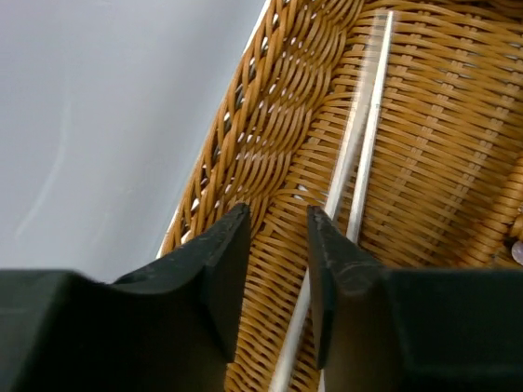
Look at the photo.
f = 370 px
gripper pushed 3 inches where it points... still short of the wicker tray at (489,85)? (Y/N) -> N
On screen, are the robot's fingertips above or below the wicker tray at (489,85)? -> below
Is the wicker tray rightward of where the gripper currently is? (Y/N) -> Y
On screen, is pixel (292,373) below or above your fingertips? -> below
